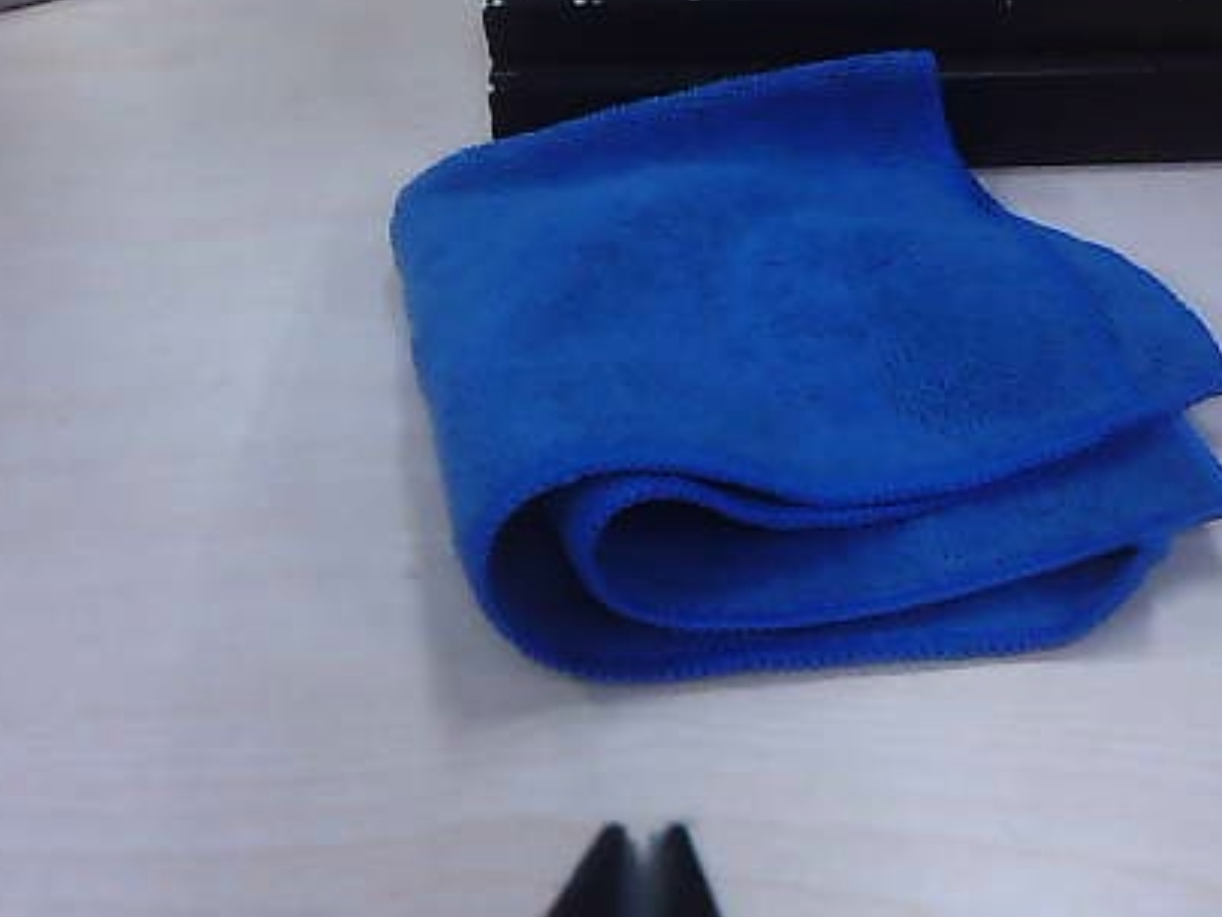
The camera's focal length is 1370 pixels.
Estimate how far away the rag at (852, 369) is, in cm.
29.0
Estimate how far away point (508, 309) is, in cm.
29.3
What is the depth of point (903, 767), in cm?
23.6
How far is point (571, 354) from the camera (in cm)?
27.9
